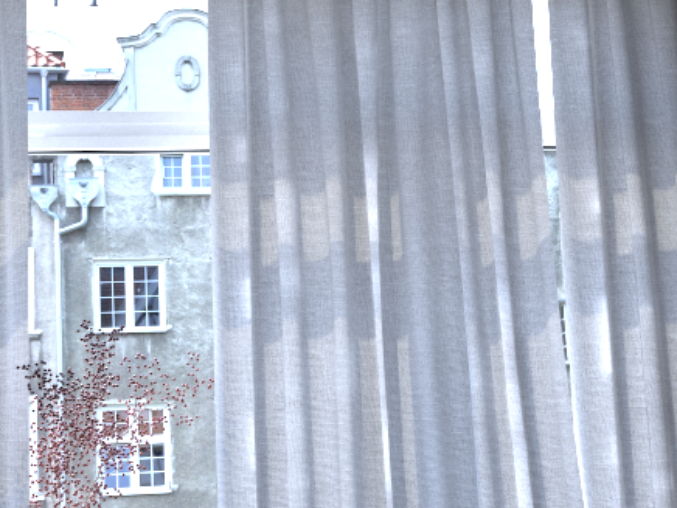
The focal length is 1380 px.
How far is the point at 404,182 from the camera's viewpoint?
3.48 metres

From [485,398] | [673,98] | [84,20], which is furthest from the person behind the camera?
[84,20]

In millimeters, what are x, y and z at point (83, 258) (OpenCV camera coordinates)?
(-675, 12, 3745)

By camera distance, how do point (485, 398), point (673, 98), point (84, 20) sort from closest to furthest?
point (485, 398) → point (673, 98) → point (84, 20)

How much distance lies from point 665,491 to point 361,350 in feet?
2.81

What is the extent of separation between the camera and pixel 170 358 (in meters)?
3.73

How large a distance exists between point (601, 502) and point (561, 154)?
2.94 feet

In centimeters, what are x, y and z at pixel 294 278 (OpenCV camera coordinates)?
(-11, 6, 341)

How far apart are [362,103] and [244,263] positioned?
1.67 feet

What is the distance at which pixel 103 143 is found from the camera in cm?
377

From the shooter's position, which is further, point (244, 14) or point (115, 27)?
point (115, 27)

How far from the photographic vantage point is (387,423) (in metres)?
3.34

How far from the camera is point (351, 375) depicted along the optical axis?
11.1 feet

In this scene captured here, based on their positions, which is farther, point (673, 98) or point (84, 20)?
point (84, 20)

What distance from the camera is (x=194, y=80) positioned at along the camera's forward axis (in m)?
3.86

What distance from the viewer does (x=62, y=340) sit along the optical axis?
3703mm

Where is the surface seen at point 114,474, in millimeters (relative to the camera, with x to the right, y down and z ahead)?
(-579, 573, 3662)

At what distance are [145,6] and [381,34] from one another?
2.49ft

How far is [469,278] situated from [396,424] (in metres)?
0.41

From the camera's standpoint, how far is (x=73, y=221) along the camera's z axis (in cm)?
376

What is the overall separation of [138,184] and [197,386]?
0.66 metres

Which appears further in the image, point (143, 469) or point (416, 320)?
point (143, 469)

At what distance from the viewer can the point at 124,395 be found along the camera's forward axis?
3700 mm
